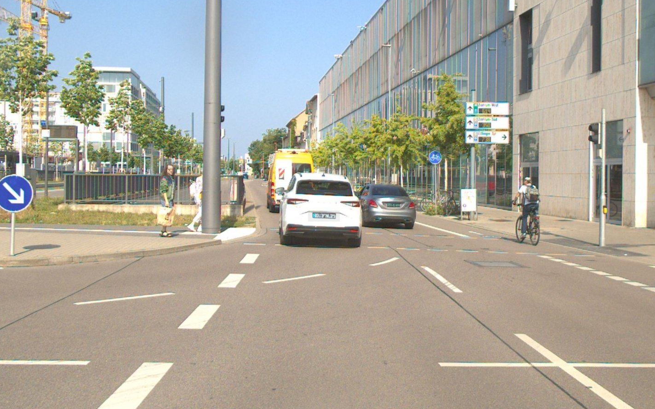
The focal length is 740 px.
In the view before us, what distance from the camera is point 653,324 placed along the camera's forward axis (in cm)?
858

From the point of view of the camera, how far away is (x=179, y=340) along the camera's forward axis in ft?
23.9

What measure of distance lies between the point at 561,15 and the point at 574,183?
6790 millimetres

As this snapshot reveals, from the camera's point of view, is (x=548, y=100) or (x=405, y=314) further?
(x=548, y=100)

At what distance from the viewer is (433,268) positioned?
1364 centimetres

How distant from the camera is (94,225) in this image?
2205cm

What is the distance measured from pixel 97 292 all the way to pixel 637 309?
716 centimetres

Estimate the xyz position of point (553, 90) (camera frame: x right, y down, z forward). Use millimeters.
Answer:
(9687, -4654, 31530)

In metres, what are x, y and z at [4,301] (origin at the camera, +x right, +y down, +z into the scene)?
(-3.99, 1.14, 9.29)

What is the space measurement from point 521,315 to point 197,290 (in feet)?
14.5

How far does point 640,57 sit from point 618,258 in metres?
10.3

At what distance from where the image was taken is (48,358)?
254 inches

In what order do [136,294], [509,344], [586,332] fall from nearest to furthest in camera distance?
1. [509,344]
2. [586,332]
3. [136,294]

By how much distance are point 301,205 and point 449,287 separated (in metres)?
5.16

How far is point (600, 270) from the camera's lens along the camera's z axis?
1428cm

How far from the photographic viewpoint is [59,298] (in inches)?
372

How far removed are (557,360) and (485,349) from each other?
72 cm

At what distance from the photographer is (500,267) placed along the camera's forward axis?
1405 centimetres

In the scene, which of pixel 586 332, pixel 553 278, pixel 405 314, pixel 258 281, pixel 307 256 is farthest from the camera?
pixel 307 256

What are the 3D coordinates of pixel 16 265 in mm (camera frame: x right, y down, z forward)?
(-5085, 944, 12263)

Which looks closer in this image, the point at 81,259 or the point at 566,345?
the point at 566,345

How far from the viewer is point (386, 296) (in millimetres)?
10380

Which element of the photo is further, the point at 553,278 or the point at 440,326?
the point at 553,278
